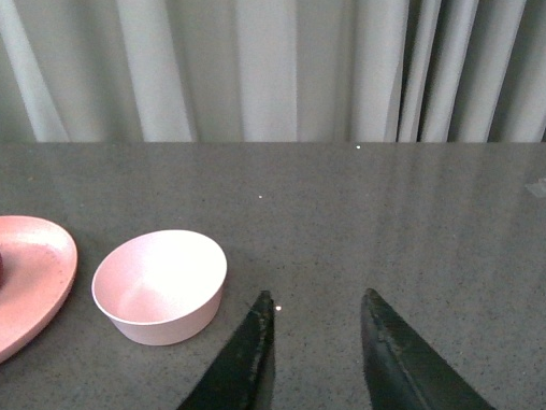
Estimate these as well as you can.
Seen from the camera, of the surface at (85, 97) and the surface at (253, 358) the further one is the surface at (85, 97).
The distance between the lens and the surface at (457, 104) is 0.673 metres.
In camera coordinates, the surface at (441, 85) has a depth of 0.638 metres.
